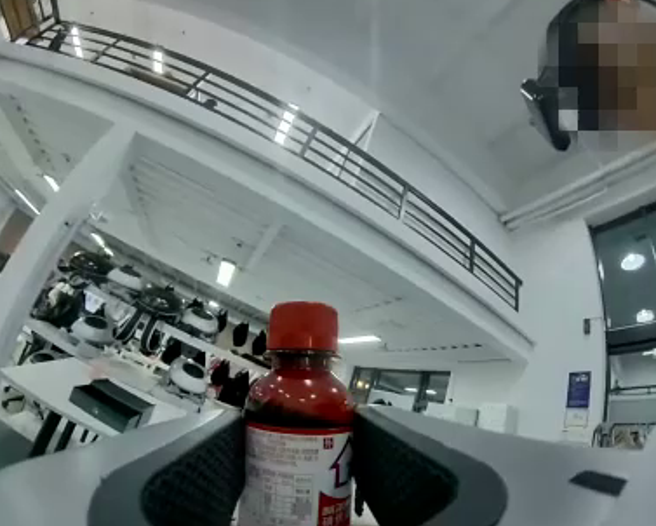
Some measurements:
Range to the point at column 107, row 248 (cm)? It's about 195.6 cm away.
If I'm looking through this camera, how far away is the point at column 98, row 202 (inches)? Approximately 61.0 in.
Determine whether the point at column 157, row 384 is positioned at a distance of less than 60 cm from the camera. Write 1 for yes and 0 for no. 0
